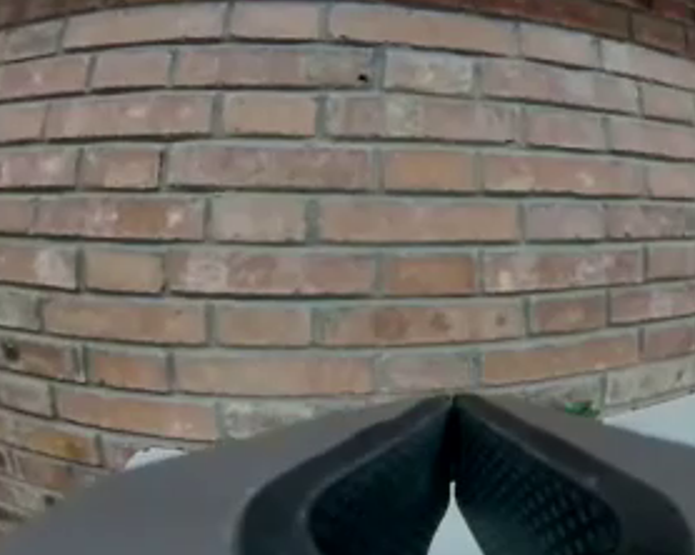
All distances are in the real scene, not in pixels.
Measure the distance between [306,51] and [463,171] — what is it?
227 millimetres

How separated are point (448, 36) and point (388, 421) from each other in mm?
434

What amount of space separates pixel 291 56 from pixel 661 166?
1.640 feet

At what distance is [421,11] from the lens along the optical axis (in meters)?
0.370

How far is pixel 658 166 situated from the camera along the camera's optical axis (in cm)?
37.7

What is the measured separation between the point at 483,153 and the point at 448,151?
0.042m

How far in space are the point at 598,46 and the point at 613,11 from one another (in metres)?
0.070

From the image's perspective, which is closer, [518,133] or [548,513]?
[548,513]

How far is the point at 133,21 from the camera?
1.279 feet

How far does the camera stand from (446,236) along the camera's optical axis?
0.404 metres

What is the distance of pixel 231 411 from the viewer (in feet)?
1.454

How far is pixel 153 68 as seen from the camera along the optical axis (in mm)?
397

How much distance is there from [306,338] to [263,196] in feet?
0.528

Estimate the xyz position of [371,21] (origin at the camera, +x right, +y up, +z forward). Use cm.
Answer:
(1.5, 29.2, 37.5)

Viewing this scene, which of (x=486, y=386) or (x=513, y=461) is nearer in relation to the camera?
(x=513, y=461)

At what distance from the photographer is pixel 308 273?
1.369 feet

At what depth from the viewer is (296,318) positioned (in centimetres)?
42.4

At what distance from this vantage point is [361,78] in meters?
0.387

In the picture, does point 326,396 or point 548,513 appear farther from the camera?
point 326,396

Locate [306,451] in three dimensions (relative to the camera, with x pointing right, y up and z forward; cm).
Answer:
(-0.9, -3.6, 7.9)

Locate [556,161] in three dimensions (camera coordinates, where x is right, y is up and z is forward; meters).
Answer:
(0.245, 0.136, 0.385)
